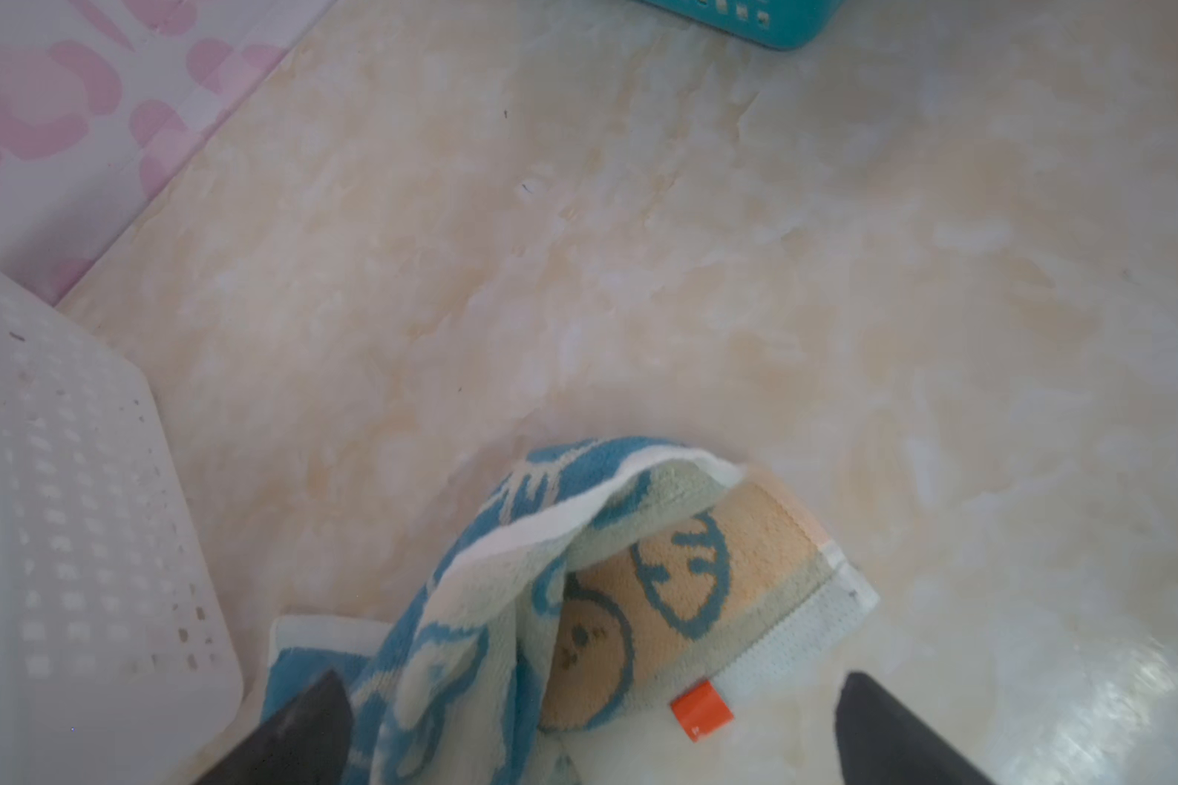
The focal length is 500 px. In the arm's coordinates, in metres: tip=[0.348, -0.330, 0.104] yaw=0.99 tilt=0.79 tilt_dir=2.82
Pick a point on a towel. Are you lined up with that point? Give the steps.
Towel: pixel (637, 570)
Spot straight below the gripper: (648, 644)
Error right in the picture ≈ -0.005 m
Error up in the picture ≈ 0.023 m
Picture right, in the arm's axes = (cos(yaw), sin(yaw)) = (cos(0.99), sin(0.99)) = (0.549, 0.836)
Picture up, in the arm's axes = (-sin(yaw), cos(yaw)) = (-0.836, 0.549)
Move = error right · picture right + error up · picture up = -0.005 · (0.549, 0.836) + 0.023 · (-0.836, 0.549) = (-0.022, 0.008) m
Target = tip + move = (0.348, -0.330) + (-0.022, 0.008) = (0.326, -0.322) m
Distance to move = √((-0.022)² + 0.008²) = 0.023 m
Lined up (within 0.02 m)? 0.023 ≥ 0.02, so no
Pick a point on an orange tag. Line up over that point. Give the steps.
Orange tag: pixel (702, 712)
Spot straight below the gripper: (648, 644)
Error right in the picture ≈ 0.017 m
Error up in the picture ≈ -0.019 m
Picture right, in the arm's axes = (cos(yaw), sin(yaw)) = (cos(0.99), sin(0.99)) = (0.549, 0.836)
Picture up, in the arm's axes = (-sin(yaw), cos(yaw)) = (-0.836, 0.549)
Move = error right · picture right + error up · picture up = 0.017 · (0.549, 0.836) + (-0.019) · (-0.836, 0.549) = (0.025, 0.004) m
Target = tip + move = (0.348, -0.330) + (0.025, 0.004) = (0.373, -0.326) m
Distance to move = √(0.025² + 0.004²) = 0.025 m
Lined up already (within 0.02 m)? 0.025 ≥ 0.02, so no
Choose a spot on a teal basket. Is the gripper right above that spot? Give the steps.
Teal basket: pixel (771, 7)
Spot straight below the gripper: (648, 644)
Error right in the picture ≈ 0.065 m
Error up in the picture ≈ 0.231 m
Picture right, in the arm's axes = (cos(yaw), sin(yaw)) = (cos(0.99), sin(0.99)) = (0.549, 0.836)
Picture up, in the arm's axes = (-sin(yaw), cos(yaw)) = (-0.836, 0.549)
Move = error right · picture right + error up · picture up = 0.065 · (0.549, 0.836) + 0.231 · (-0.836, 0.549) = (-0.157, 0.181) m
Target = tip + move = (0.348, -0.330) + (-0.157, 0.181) = (0.191, -0.149) m
Distance to move = √((-0.157)² + 0.181²) = 0.240 m
Lined up (within 0.02 m)? 0.240 ≥ 0.02, so no
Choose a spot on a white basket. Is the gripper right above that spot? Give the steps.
White basket: pixel (68, 669)
Spot straight below the gripper: (648, 644)
Error right in the picture ≈ -0.161 m
Error up in the picture ≈ -0.001 m
Picture right, in the arm's axes = (cos(yaw), sin(yaw)) = (cos(0.99), sin(0.99)) = (0.549, 0.836)
Picture up, in the arm's axes = (-sin(yaw), cos(yaw)) = (-0.836, 0.549)
Move = error right · picture right + error up · picture up = -0.161 · (0.549, 0.836) + (-0.001) · (-0.836, 0.549) = (-0.088, -0.135) m
Target = tip + move = (0.348, -0.330) + (-0.088, -0.135) = (0.260, -0.465) m
Distance to move = √((-0.088)² + (-0.135)²) = 0.161 m
Lined up (within 0.02 m)? 0.161 ≥ 0.02, so no
